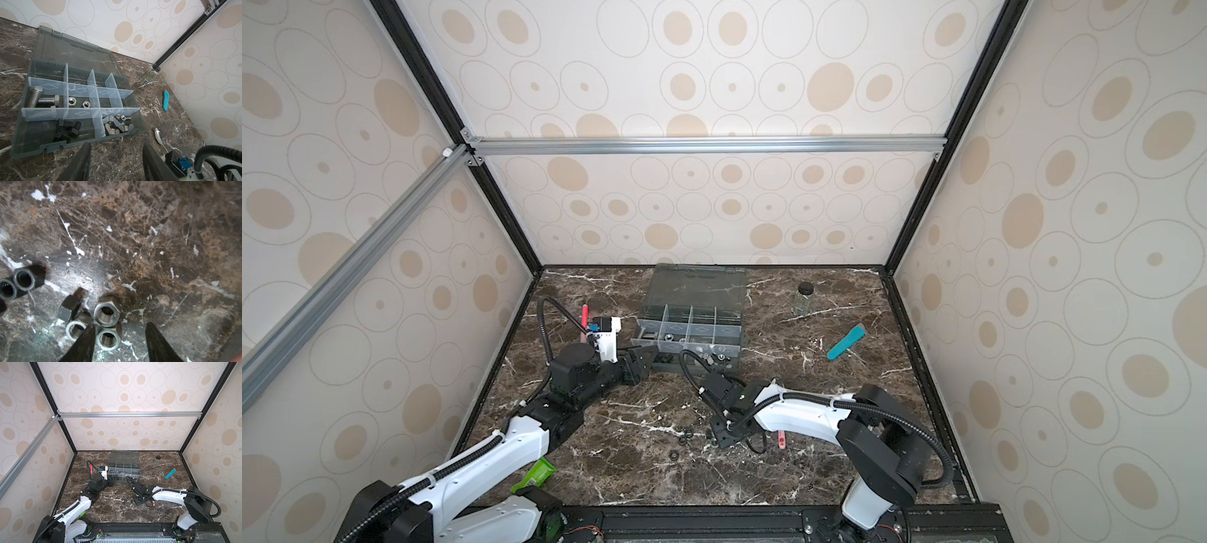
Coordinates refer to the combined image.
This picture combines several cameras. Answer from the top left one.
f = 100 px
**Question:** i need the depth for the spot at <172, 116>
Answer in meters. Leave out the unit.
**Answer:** 0.540

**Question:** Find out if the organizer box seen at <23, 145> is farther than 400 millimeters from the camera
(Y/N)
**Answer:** N.

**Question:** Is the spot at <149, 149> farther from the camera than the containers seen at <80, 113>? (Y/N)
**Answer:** N.

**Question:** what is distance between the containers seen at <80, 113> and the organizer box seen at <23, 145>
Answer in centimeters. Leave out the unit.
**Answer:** 11.2

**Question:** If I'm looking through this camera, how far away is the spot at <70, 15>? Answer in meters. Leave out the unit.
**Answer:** 0.395

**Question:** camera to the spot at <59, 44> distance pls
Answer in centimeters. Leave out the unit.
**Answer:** 36.3

